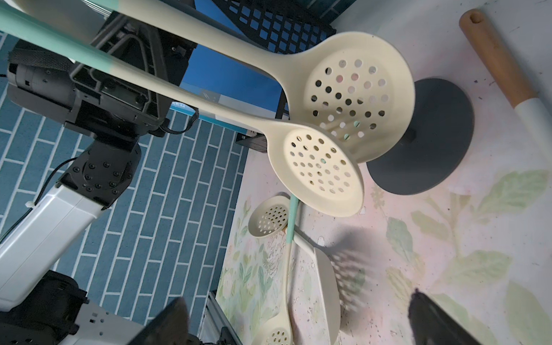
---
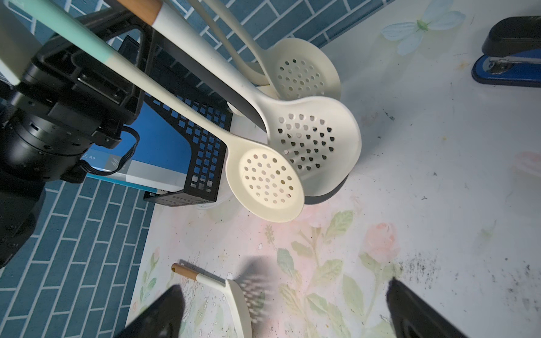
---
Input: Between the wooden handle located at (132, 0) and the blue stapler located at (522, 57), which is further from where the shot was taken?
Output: The blue stapler
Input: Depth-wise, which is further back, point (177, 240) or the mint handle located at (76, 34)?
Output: Point (177, 240)
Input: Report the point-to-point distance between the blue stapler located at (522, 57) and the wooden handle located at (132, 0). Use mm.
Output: Roughly 369mm
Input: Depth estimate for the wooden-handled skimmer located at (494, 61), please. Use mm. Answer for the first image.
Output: Roughly 217mm
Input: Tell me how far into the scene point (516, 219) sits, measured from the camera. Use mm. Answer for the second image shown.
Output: Roughly 198mm
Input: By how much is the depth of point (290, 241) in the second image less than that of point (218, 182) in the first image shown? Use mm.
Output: 525mm
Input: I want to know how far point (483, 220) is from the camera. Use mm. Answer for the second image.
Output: Roughly 213mm
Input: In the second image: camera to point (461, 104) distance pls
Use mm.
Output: Roughly 261mm
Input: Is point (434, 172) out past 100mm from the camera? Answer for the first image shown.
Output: Yes
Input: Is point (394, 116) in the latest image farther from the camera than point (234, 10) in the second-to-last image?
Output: No
